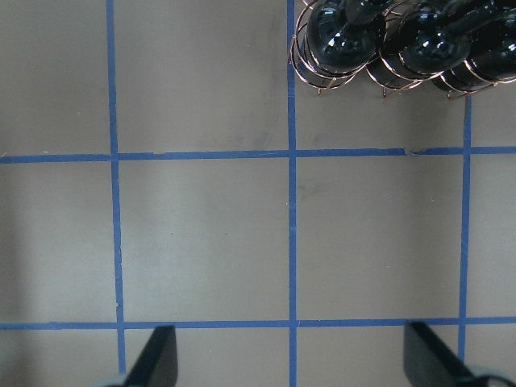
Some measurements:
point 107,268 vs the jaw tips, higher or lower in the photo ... higher
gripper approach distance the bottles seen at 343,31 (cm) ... 17.6
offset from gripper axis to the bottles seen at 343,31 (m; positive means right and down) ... [0.059, -0.182]
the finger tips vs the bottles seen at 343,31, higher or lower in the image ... lower
